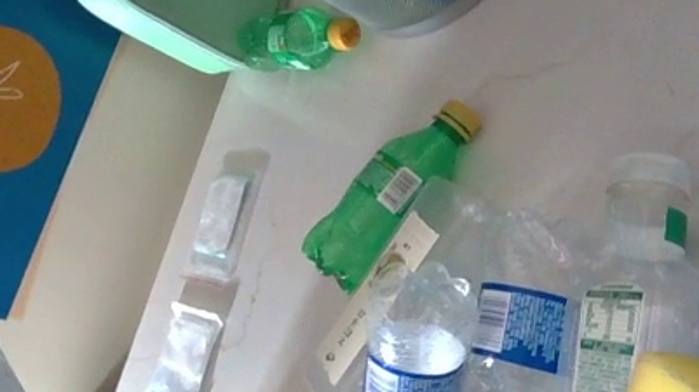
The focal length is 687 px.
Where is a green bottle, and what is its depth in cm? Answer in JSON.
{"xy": [385, 200], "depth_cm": 48.1}
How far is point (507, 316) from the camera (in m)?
0.37
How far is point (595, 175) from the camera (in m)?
0.43
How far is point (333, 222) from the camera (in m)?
0.50
